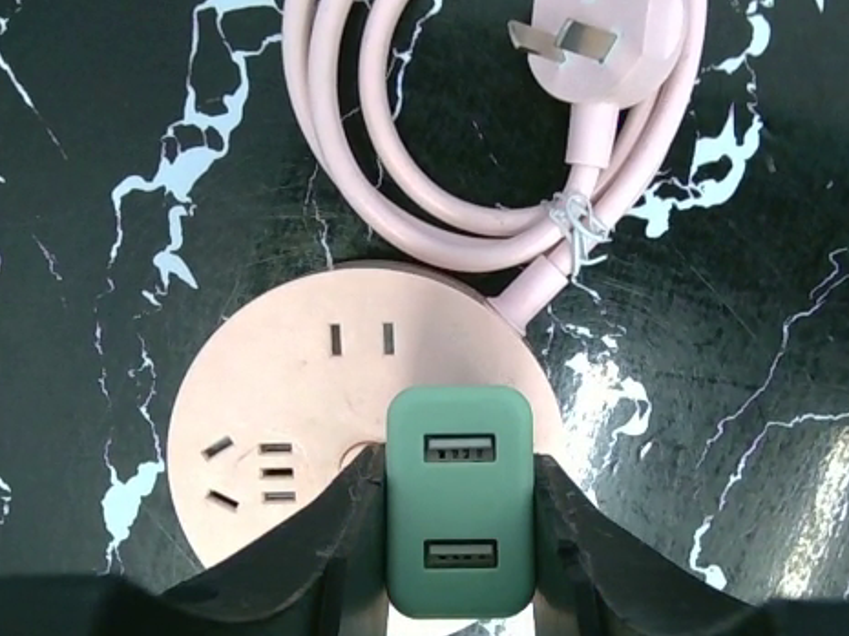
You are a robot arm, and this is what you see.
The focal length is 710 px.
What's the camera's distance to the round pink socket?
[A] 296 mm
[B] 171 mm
[B] 171 mm

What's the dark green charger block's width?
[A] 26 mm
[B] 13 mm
[A] 26 mm

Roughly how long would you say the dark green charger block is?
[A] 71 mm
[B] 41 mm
[B] 41 mm

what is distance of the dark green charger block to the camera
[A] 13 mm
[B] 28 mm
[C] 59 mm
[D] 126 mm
[D] 126 mm

